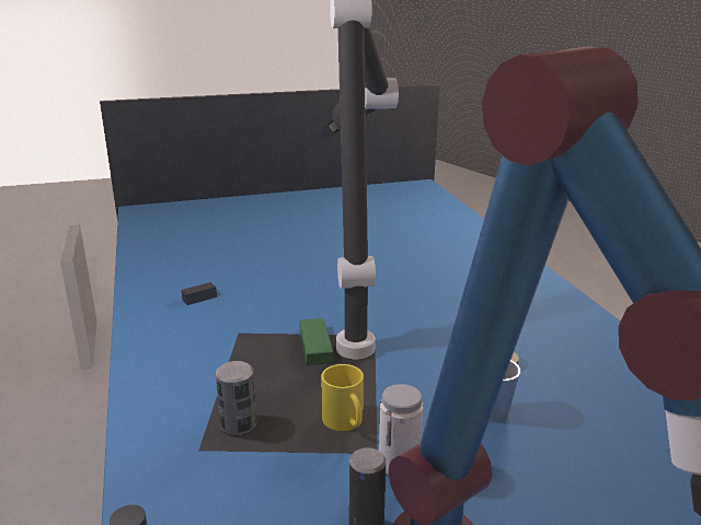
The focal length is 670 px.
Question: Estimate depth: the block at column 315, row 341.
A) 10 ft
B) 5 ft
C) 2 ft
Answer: B)

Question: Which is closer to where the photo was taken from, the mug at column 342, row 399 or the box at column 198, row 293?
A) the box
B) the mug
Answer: B)

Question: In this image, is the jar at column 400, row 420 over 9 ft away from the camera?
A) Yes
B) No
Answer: B)

